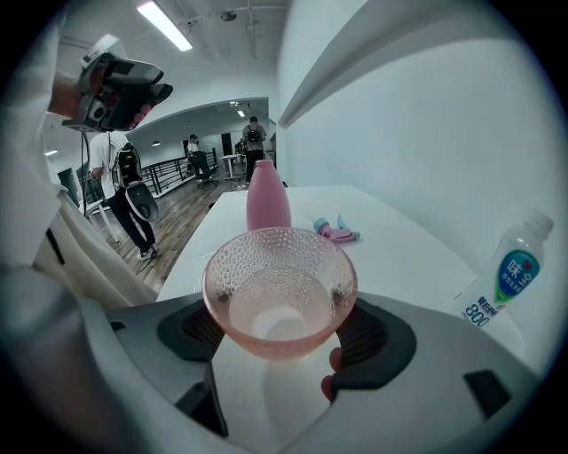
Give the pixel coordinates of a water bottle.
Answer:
(506, 275)

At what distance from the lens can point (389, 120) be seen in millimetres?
349

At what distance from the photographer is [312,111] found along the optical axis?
3.494 ft

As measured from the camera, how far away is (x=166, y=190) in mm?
3461

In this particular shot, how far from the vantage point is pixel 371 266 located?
20.1cm

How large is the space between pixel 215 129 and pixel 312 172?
5.404m

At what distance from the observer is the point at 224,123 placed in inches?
172.34

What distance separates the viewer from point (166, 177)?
357.4cm

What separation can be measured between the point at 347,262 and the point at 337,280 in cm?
1.5

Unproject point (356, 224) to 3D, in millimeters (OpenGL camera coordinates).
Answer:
(186, 2, -312)

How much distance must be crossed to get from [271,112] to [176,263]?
3.645m

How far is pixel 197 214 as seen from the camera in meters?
2.169

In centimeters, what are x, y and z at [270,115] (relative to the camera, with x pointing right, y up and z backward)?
(-27.5, 261.0, -266.8)

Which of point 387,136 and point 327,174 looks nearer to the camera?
point 387,136

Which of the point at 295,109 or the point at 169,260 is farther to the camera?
the point at 295,109

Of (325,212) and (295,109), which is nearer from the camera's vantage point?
(325,212)

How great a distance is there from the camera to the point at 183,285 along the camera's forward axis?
0.172 meters

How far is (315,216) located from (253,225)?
0.190 meters
